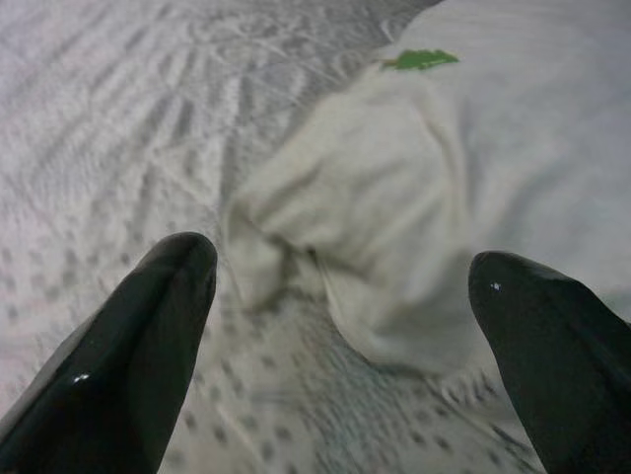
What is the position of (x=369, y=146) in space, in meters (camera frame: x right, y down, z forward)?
(0.027, -0.049, 0.218)

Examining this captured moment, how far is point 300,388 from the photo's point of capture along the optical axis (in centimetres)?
23.4

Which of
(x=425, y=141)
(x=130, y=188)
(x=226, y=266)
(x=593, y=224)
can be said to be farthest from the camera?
(x=130, y=188)

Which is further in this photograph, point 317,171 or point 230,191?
point 230,191

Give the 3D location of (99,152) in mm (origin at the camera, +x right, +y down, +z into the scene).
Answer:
(-195, -76, 354)

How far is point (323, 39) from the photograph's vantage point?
2.146ft

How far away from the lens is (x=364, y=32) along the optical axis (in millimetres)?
714

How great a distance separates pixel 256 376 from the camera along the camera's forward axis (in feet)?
0.769

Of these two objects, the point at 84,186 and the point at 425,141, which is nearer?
the point at 425,141

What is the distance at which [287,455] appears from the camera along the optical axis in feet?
0.681

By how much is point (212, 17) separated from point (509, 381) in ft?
2.302

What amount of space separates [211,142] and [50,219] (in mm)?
157

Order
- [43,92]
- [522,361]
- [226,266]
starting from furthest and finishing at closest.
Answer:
[43,92] → [226,266] → [522,361]

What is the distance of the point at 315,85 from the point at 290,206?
341 millimetres

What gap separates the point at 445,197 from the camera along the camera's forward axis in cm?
19.2

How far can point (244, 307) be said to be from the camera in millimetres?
267

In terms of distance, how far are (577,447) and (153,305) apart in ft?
0.240

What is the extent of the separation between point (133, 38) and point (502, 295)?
23.59 inches

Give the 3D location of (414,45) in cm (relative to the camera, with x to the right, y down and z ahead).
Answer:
(6.4, -13.1, 27.3)

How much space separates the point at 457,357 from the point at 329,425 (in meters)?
0.079

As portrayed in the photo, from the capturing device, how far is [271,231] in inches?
9.99

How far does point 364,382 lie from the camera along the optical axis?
0.244 meters

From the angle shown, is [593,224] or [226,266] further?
[226,266]
